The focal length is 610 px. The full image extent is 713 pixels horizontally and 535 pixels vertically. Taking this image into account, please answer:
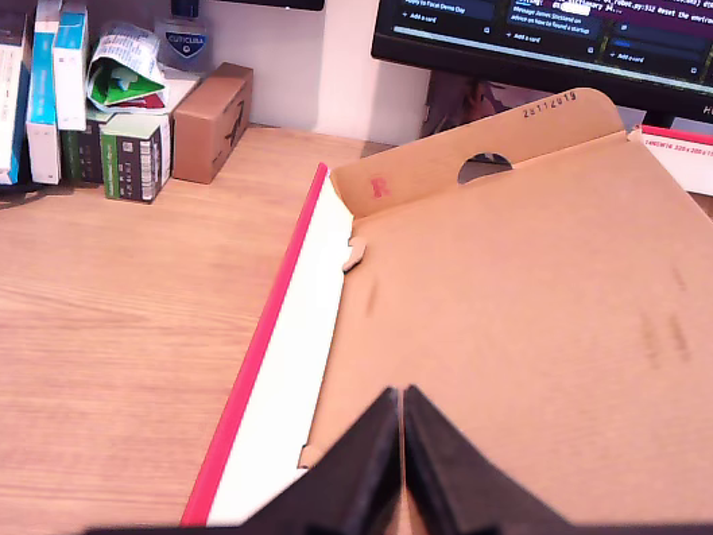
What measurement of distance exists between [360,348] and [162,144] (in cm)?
23.3

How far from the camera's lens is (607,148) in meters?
0.388

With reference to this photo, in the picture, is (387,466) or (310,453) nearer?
(387,466)

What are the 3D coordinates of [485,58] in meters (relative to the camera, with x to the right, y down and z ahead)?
(0.099, -0.161, 0.467)

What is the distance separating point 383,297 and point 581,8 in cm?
27.4

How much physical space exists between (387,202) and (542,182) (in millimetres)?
113

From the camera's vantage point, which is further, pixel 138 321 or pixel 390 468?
pixel 138 321

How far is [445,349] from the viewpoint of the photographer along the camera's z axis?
28.2 centimetres

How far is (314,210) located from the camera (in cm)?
37.8

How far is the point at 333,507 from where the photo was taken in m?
0.083

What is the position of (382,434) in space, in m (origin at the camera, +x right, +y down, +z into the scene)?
(0.004, 0.029, 0.106)

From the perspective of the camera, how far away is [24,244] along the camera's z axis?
37.8 cm

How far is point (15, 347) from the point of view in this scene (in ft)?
1.002

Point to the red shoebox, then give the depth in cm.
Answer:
[546,332], 26.5 cm

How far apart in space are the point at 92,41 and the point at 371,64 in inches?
9.33

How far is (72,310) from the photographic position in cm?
33.4

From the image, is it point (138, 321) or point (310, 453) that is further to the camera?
point (138, 321)

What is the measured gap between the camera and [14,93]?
0.407 meters
